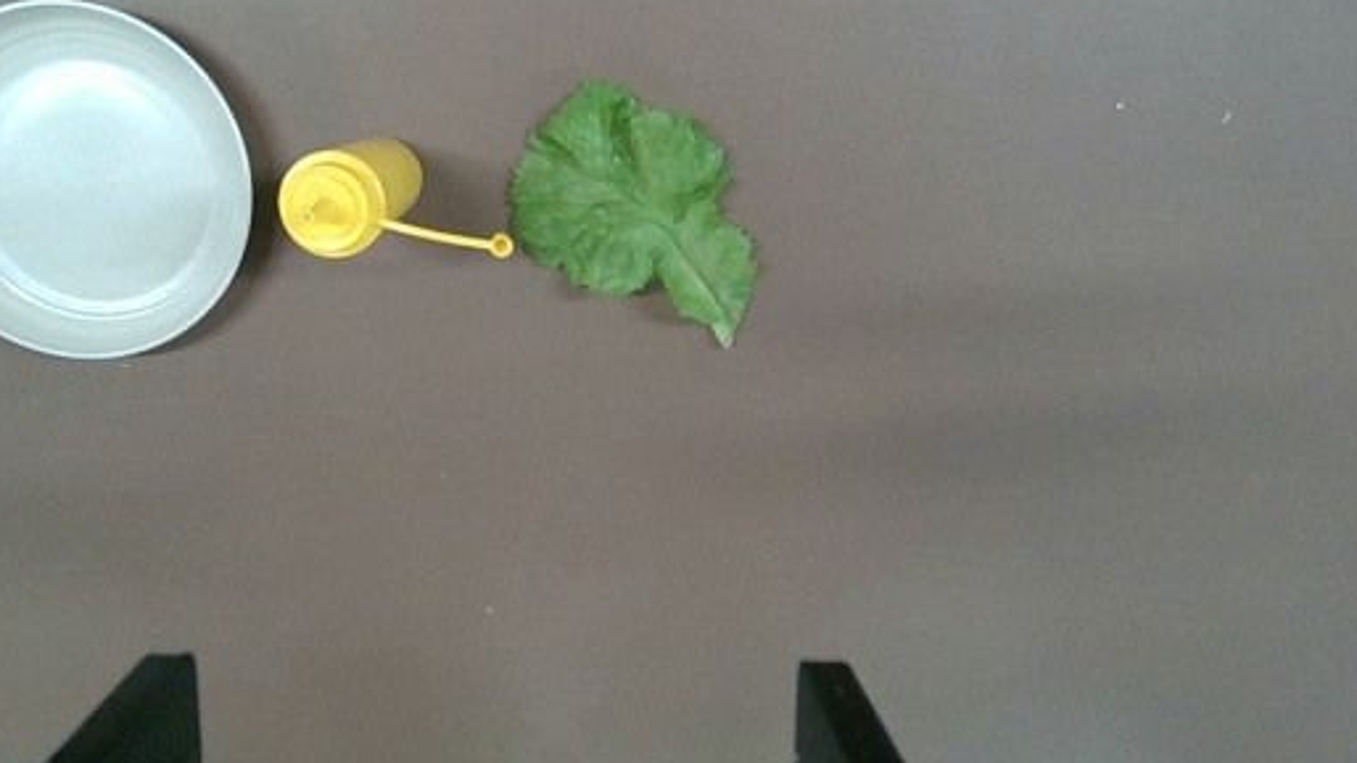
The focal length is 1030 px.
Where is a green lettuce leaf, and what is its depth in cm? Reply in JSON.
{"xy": [616, 183], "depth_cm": 58.0}
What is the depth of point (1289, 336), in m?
0.62
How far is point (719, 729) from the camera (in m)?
0.68
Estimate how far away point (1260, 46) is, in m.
0.58
